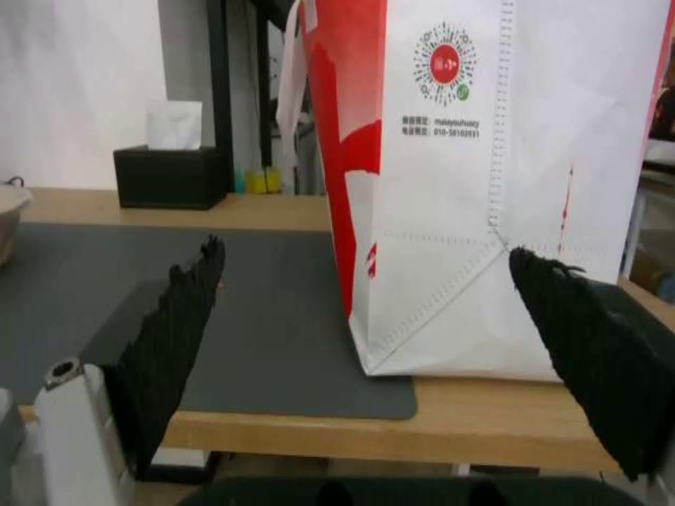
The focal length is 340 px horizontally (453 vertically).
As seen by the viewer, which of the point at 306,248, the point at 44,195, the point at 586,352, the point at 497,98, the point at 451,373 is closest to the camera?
the point at 586,352

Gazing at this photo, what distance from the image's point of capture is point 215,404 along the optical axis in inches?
11.28

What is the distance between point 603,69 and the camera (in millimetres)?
245

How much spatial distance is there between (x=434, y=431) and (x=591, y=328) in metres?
0.21

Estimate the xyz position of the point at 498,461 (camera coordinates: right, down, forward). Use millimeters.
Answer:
(127, 126, 272)

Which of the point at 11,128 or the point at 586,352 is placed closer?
the point at 586,352

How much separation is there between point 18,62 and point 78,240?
56.1 centimetres

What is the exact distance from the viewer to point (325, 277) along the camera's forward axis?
1.586ft

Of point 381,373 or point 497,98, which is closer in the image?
point 497,98

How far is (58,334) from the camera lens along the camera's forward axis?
354mm

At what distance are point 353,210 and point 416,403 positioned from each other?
135 millimetres

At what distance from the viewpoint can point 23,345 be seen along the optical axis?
1.106 ft

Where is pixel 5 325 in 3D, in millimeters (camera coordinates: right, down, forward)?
(-361, 59, 363)

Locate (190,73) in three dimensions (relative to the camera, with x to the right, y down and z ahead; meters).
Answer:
(-0.404, -0.365, 0.919)

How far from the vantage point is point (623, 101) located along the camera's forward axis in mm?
251

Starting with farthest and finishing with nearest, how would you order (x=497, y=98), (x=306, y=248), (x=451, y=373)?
(x=306, y=248)
(x=451, y=373)
(x=497, y=98)

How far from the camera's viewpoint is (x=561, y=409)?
290 millimetres

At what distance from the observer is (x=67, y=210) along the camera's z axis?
27.55 inches

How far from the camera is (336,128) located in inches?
11.43

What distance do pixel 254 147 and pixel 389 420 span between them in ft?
4.06

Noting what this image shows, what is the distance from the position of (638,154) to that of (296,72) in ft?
0.98

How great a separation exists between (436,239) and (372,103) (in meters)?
0.09
